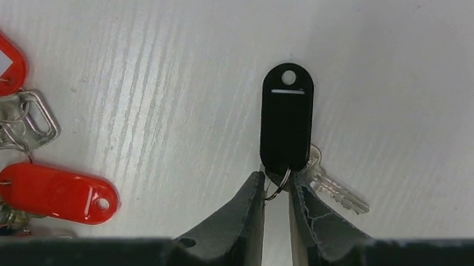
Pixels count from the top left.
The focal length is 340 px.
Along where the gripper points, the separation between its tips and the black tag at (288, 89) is 3 cm.
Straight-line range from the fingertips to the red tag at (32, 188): 11 cm.
